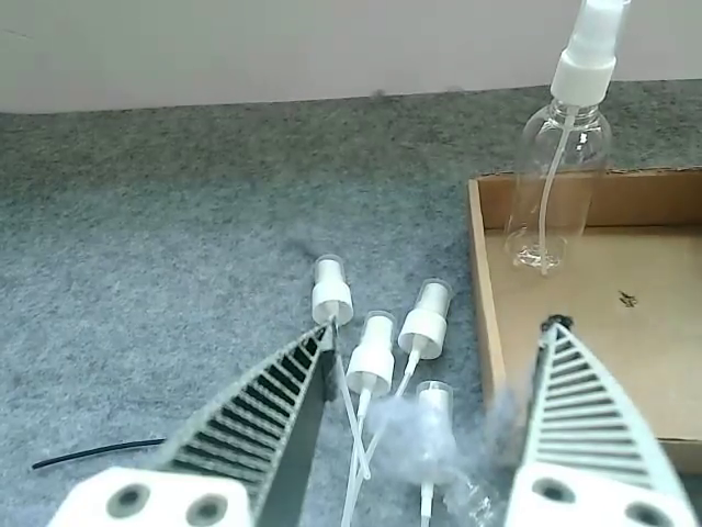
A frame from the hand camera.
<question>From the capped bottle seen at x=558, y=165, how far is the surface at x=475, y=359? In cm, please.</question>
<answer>10.4cm</answer>
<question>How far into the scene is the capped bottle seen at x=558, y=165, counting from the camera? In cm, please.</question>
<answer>23.5cm</answer>
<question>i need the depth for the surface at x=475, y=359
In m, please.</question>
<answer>0.257m</answer>
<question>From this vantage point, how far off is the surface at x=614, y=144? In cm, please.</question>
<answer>35.7cm</answer>
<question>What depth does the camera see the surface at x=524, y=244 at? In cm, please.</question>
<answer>27.8cm</answer>
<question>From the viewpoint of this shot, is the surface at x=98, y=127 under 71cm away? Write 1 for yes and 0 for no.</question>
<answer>1</answer>
